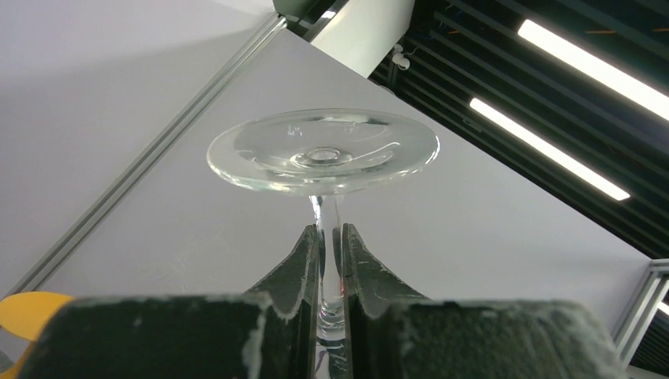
In this picture, how far from the camera is the spot at pixel [277, 205], in metres?
roughly 0.762 m
Calculate the distance from the spot at pixel [466, 82] to the spot at pixel [286, 196]. Use metres.
roughly 2.123 m
dist the spot at pixel [493, 93] to the spot at pixel [637, 204], in metres?
roughly 1.154 m
Report the point-to-point distance between the spot at pixel [236, 289] and the spot at pixel [277, 205]. Use metres.
roughly 0.197 m
